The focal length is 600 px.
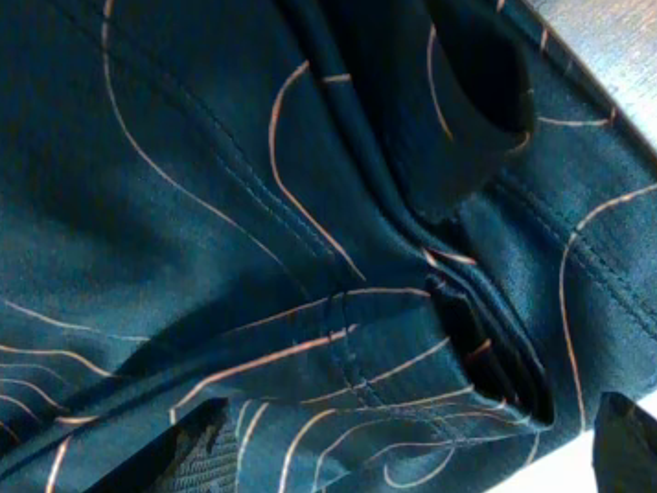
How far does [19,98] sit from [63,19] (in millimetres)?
15

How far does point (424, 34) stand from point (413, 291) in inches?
1.88

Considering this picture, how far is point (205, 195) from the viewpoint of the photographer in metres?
0.104

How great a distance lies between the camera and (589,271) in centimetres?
10.7

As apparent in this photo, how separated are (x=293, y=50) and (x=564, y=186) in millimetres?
51

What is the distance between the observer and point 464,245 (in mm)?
108

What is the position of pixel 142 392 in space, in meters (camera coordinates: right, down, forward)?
(-0.038, 0.030, 0.132)

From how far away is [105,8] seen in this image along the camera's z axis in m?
0.087

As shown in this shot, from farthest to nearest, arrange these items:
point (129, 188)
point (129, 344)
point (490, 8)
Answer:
point (129, 344)
point (129, 188)
point (490, 8)

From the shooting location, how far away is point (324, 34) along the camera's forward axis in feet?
0.286

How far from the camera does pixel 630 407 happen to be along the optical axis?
8.4cm

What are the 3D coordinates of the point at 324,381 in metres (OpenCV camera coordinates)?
(0.000, 0.027, 0.121)

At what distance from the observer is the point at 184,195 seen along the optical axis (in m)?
0.104

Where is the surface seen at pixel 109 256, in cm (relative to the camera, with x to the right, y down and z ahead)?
(-3.8, 0.2, 11.1)

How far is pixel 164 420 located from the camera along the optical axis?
0.135 m

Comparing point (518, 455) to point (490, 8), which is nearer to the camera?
point (490, 8)

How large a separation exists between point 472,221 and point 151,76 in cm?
5.7

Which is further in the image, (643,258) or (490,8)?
(643,258)

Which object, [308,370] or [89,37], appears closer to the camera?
[89,37]

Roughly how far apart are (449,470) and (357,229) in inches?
2.96

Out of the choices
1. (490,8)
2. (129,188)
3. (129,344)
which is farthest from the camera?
(129,344)

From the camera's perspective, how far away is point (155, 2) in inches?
3.41

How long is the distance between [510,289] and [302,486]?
0.240 ft
